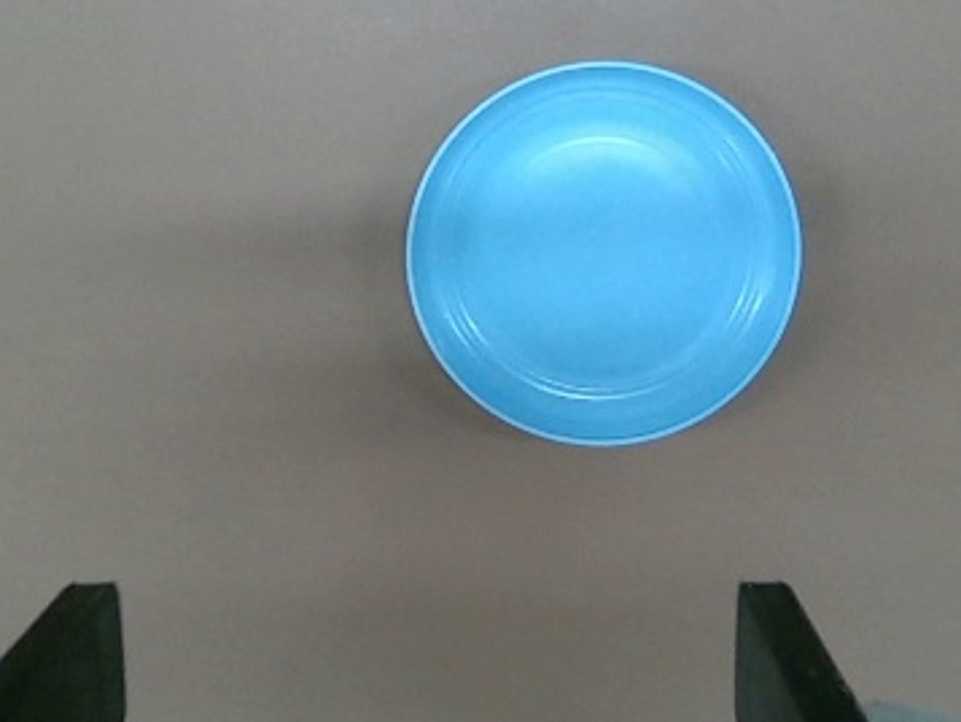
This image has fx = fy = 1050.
Can you tell whether the blue plate is broader than 20 inches? (yes/no) -> no
what depth is the blue plate at
Reply in plain English. -> The estimated depth of the blue plate from the camera is 21.3 inches.
